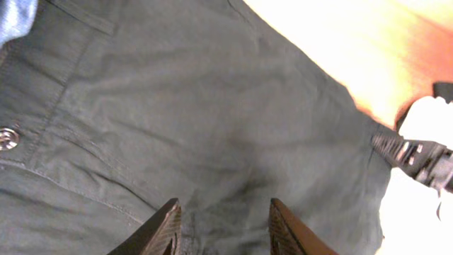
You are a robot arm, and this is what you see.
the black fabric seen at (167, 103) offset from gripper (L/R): 58 millimetres left.
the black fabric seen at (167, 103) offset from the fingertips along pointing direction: 141 millimetres.
